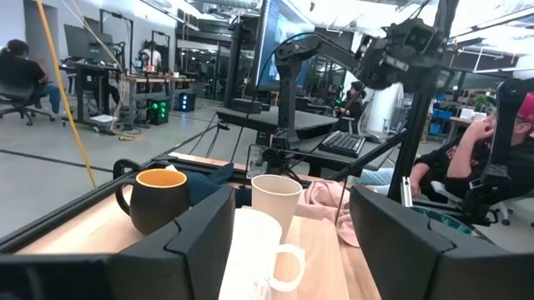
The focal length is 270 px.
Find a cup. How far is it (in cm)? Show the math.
Pixel: (284, 195)
Edge pixels: (252, 199), (294, 213)
Span in pixels = sqrt((294 - 252)**2 + (213 - 199)**2) = 44 px
Actual span ~ 7.1 cm
Distance from the camera = focal length * actual span / span in pixels = 270 * 7.1 / 44 = 43.6 cm
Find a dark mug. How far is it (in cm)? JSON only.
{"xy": [160, 192], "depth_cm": 46.2}
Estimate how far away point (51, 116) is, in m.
4.211
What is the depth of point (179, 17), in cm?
523.6
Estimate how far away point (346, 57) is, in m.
0.662
